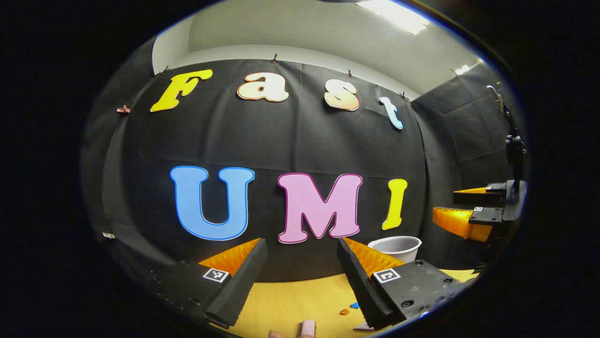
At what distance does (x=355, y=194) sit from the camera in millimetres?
397

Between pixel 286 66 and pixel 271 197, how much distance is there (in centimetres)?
48.7

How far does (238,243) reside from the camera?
1.035ft

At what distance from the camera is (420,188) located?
45.7 centimetres

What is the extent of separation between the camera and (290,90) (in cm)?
38.4

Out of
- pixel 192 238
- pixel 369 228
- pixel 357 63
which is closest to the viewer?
pixel 192 238

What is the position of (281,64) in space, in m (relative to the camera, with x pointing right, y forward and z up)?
(-0.063, 0.395, 0.429)

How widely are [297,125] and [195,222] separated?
1.282ft

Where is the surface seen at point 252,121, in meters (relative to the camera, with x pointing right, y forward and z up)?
(-0.121, 0.353, 0.146)

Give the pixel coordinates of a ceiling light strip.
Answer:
(396, 14)

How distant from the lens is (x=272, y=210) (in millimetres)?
342

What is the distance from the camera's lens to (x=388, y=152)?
0.447m

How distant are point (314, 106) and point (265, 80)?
0.601 feet

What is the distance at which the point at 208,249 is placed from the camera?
0.296 metres

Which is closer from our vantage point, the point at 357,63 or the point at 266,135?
the point at 266,135

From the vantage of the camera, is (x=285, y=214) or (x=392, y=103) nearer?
(x=285, y=214)

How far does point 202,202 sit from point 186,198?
47mm

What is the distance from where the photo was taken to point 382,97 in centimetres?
47.2
